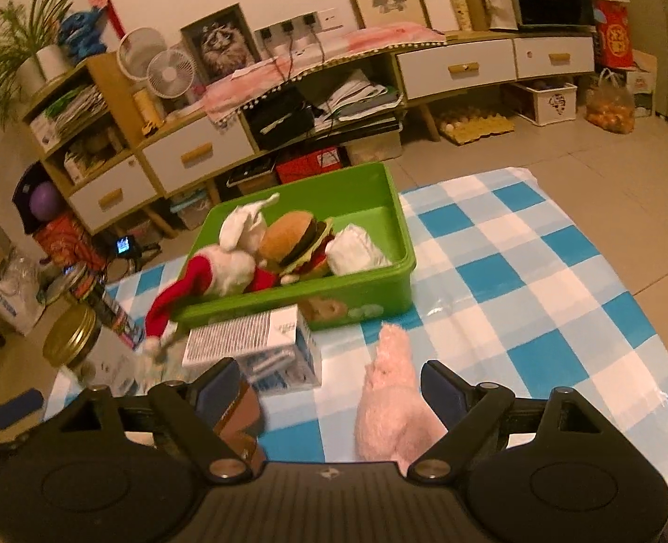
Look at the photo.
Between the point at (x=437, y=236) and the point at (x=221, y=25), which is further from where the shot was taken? the point at (x=221, y=25)
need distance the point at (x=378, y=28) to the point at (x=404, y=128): 418 millimeters
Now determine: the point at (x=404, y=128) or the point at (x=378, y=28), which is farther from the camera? the point at (x=404, y=128)
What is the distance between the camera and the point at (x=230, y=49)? 1090 millimeters
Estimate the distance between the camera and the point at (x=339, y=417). 262 millimeters
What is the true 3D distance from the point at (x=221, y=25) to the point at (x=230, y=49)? 107 millimeters
